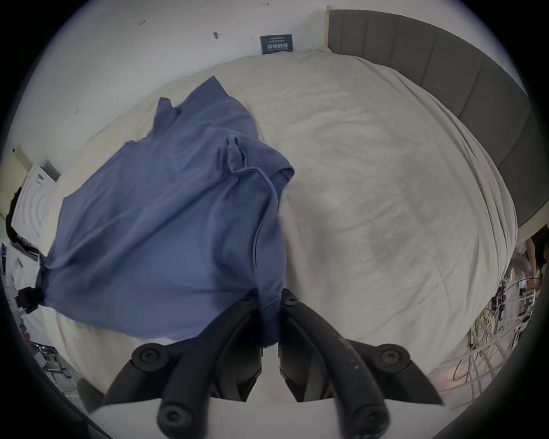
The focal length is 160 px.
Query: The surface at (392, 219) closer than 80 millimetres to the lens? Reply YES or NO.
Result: NO
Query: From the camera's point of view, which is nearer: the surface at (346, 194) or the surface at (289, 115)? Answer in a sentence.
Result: The surface at (346, 194) sits closer.
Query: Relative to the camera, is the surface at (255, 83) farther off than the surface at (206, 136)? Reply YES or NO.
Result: YES
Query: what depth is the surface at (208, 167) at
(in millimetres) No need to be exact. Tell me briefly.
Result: About 168 millimetres from the camera.
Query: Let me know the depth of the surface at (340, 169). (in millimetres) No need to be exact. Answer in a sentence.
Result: The surface at (340, 169) sits about 169 millimetres away.
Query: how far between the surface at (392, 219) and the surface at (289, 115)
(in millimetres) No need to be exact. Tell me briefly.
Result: Straight line: 196 millimetres.
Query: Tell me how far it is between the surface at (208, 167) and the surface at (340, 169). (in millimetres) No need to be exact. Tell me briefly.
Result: Just about 150 millimetres.
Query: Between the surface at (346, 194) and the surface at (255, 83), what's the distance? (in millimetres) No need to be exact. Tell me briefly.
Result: Close to 318 millimetres.
